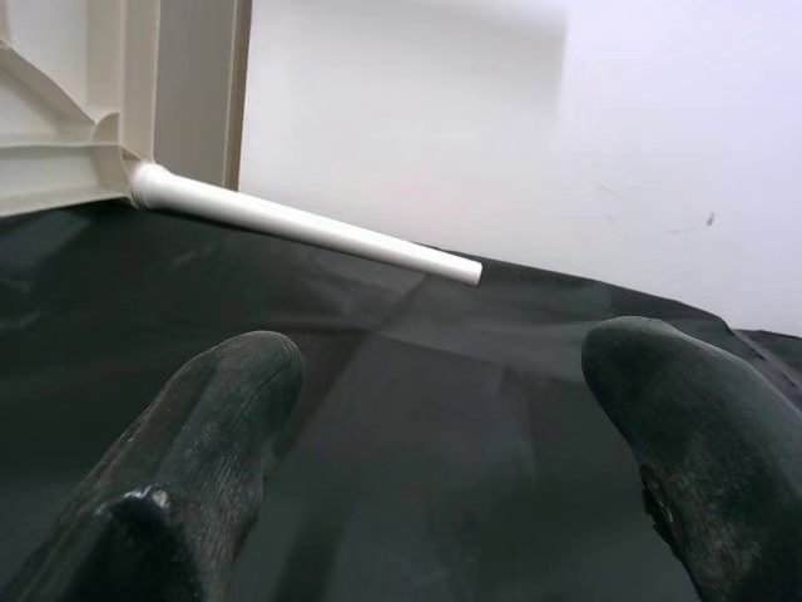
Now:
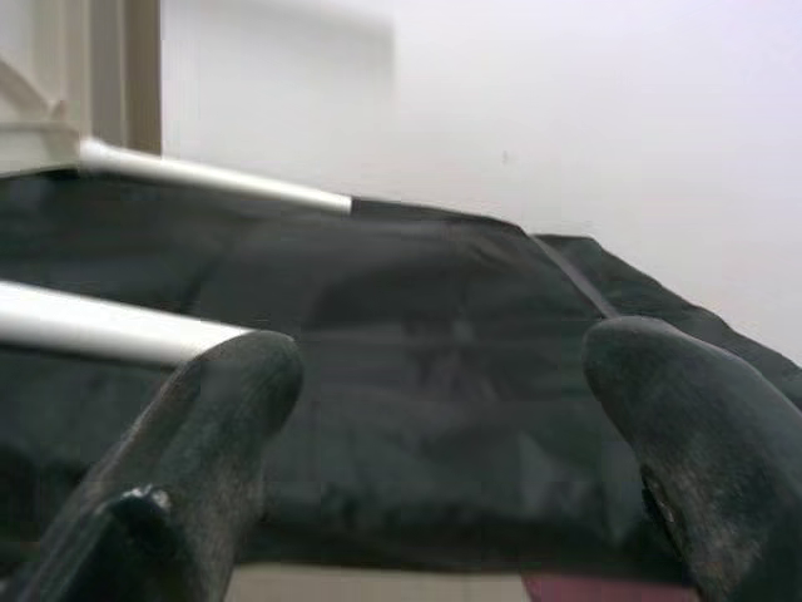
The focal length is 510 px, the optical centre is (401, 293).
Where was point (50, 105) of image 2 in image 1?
[96, 122]
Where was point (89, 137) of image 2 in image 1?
[147, 163]
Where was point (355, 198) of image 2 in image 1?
[485, 263]
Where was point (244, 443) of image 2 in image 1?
on the gripper
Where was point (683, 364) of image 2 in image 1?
on the gripper
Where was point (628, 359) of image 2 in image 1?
on the gripper
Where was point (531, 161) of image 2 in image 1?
[750, 229]
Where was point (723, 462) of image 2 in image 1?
on the gripper
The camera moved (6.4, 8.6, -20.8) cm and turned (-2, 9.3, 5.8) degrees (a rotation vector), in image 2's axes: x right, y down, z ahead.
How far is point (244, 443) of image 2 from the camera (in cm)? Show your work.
In image 1: it moves with the camera, so can't triangulate
Depth by eye ≈ 7.1 cm
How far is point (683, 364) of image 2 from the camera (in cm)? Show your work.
In image 1: it moves with the camera, so can't triangulate
Depth by eye ≈ 7.5 cm
